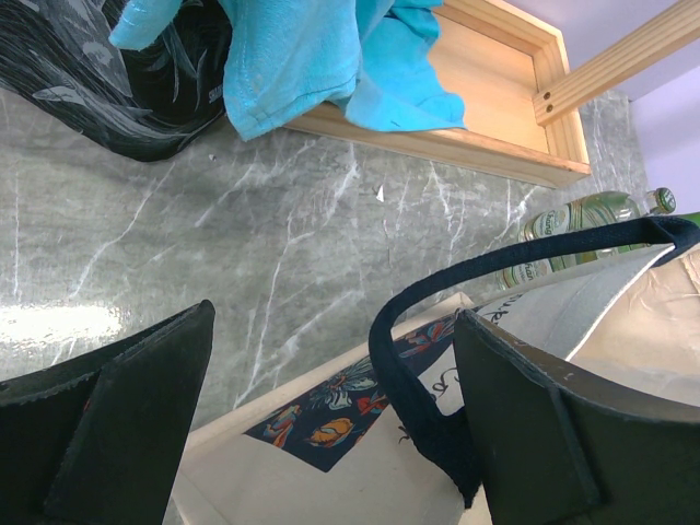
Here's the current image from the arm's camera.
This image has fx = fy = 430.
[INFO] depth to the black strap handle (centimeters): 14.9
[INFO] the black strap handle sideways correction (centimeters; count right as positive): +3.9
